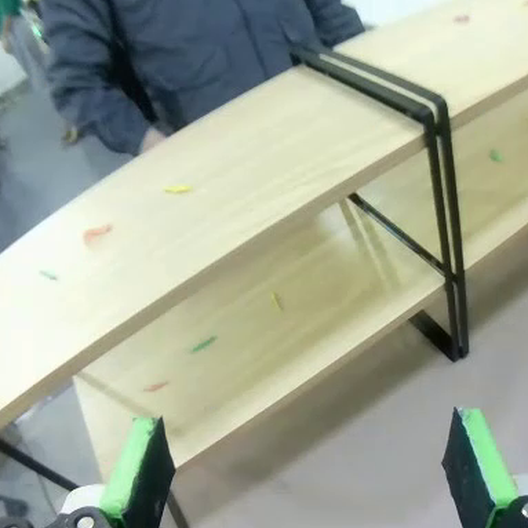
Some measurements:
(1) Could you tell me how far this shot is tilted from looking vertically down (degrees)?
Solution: 46
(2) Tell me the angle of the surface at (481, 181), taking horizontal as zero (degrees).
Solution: 2
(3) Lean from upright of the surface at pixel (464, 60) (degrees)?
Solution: 89
